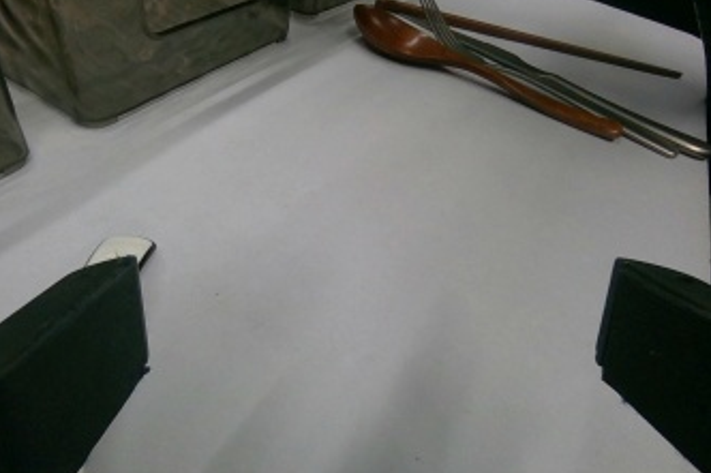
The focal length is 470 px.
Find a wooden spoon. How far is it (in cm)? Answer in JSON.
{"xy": [395, 37], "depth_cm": 29.2}
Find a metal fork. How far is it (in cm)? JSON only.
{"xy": [645, 131], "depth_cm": 28.6}
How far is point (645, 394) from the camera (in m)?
0.077
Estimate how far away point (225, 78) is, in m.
0.251
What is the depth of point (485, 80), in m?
0.306
